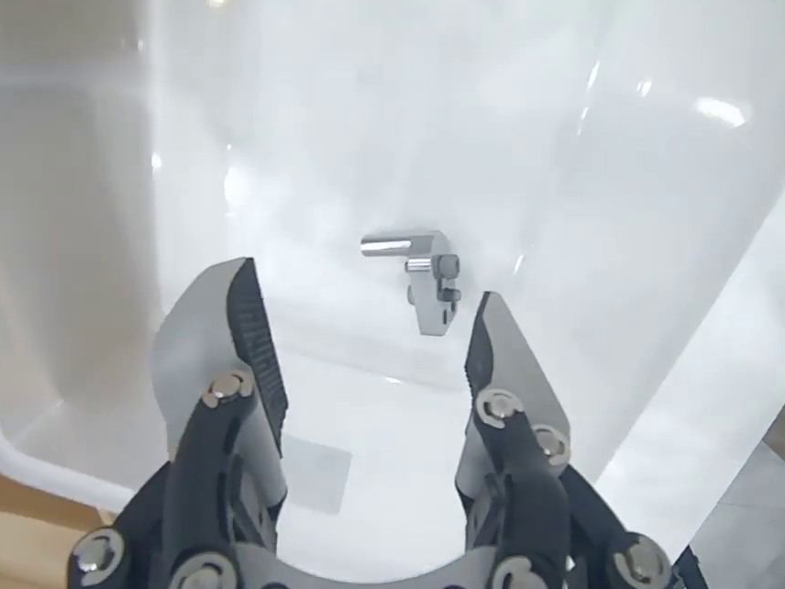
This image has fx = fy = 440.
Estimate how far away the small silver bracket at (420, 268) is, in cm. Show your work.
Real size ~ 4.7 cm
Endpoints: (394, 232), (454, 315)
Size in the image = sqrt((454 - 394)**2 + (315 - 232)**2) = 102 px
Distance from the camera = focal length * real size / size in the image = 440 * 4.7 / 102 = 20.3 cm
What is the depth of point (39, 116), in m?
0.16
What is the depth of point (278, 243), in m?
0.20
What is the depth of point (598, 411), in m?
0.22
